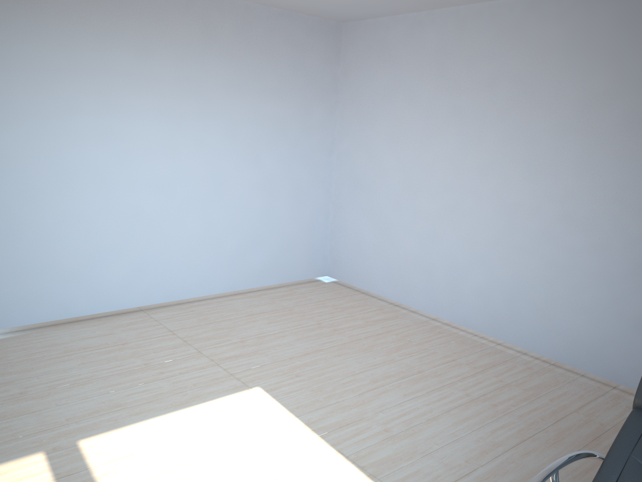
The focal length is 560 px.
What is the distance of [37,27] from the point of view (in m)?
4.27

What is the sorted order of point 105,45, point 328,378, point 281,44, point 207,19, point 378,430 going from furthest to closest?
point 281,44 > point 207,19 > point 105,45 > point 328,378 > point 378,430

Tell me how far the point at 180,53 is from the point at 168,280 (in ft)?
6.93

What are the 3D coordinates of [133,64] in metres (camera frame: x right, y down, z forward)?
(-1.61, -1.52, 4.78)

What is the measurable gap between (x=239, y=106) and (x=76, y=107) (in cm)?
156

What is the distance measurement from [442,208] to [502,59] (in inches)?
55.9

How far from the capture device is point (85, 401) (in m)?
3.55

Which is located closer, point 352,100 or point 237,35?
point 237,35

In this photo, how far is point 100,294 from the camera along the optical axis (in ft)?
16.4

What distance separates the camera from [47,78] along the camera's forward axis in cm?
438

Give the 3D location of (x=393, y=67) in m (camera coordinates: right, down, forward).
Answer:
(0.74, -1.76, 5.65)

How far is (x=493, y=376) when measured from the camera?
4288mm

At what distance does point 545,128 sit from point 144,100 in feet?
11.2

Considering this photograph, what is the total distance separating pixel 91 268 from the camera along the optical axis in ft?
16.0

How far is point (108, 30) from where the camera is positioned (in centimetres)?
460

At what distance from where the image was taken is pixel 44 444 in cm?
307

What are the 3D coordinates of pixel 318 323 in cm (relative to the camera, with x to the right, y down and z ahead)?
(-2, 77, 521)

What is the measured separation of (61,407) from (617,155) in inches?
164

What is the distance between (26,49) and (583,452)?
4500 millimetres

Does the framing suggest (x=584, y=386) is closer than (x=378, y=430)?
No

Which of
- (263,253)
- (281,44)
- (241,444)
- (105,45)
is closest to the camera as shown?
(241,444)

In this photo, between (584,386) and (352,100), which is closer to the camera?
(584,386)

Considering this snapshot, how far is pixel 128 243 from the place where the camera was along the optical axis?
5.06 m
